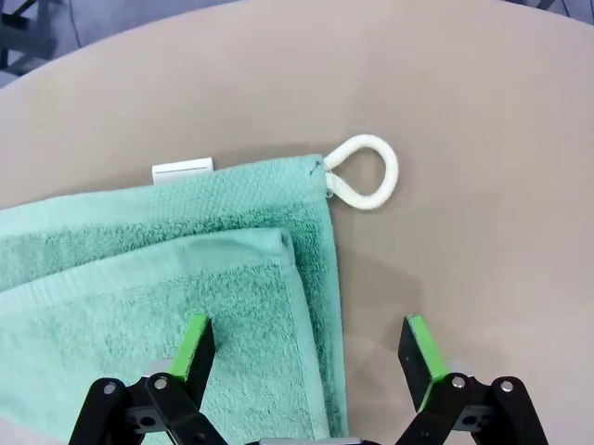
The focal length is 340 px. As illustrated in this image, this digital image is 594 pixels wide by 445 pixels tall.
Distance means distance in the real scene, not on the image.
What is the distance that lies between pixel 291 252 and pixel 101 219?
0.325ft

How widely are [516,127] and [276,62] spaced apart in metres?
0.105

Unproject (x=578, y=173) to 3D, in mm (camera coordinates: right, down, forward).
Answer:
(129, -26, 115)

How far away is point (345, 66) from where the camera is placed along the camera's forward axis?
0.124 m

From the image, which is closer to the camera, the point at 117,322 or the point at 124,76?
the point at 124,76

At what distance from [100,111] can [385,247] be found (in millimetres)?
154

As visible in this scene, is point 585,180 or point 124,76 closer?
point 585,180

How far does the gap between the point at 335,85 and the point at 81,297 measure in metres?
0.173

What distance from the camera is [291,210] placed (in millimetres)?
134

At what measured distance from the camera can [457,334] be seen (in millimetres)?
140

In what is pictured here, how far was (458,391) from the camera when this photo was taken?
80mm

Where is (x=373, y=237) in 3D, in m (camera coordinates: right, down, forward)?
(0.031, 0.003, 0.137)

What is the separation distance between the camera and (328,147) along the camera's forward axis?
13.2 centimetres

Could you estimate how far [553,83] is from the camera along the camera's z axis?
10.9 centimetres

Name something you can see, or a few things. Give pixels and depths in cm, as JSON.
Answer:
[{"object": "white label", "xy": [183, 170], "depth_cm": 14.3}]

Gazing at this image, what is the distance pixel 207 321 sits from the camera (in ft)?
0.432

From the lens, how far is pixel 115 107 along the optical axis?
143mm

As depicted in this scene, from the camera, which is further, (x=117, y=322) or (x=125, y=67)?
(x=117, y=322)
